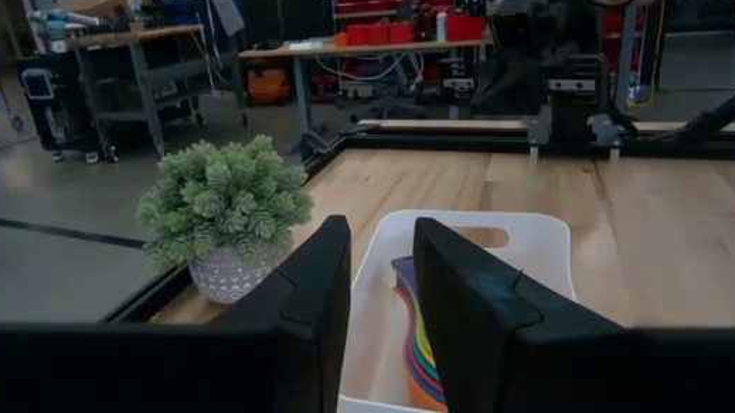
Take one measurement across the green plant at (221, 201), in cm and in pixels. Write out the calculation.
Physical span: about 13.5 cm
Edge pixels: (137, 210), (303, 193)
Apparent span = sqrt((303 - 137)^2 + (210 - 193)^2) = 167 px
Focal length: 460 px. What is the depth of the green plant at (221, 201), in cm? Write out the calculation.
Distance from the camera = focal length * physical span / apparent span = 460 * 13.5 / 167 = 37.2 cm
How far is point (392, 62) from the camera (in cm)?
351.9
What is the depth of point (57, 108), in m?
3.693
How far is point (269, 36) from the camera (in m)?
4.195
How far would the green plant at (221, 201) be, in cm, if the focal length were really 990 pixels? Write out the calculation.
Distance from the camera = focal length * physical span / apparent span = 990 * 13.5 / 167 = 80.0 cm
